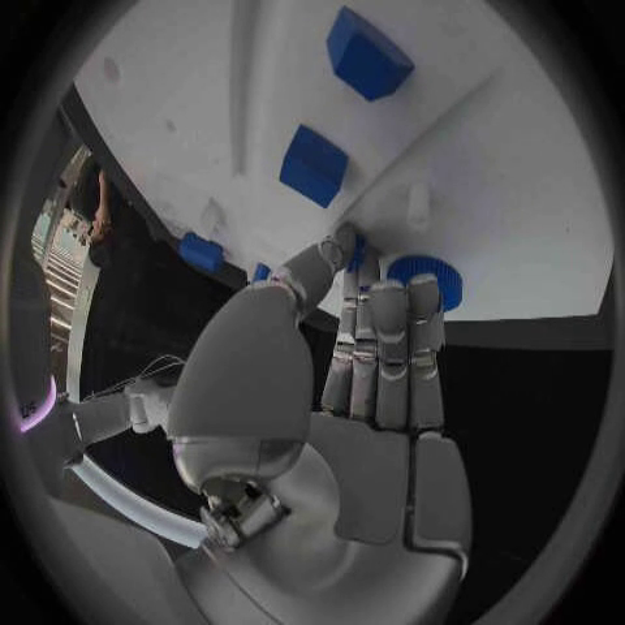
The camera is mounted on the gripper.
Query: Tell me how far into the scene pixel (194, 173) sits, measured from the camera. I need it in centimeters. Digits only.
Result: 9.0
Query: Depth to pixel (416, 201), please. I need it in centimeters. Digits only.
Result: 6.1
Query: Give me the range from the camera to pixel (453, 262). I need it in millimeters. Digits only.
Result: 93
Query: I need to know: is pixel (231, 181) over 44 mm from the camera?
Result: Yes
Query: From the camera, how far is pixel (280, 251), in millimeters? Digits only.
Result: 166
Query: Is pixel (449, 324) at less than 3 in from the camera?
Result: No
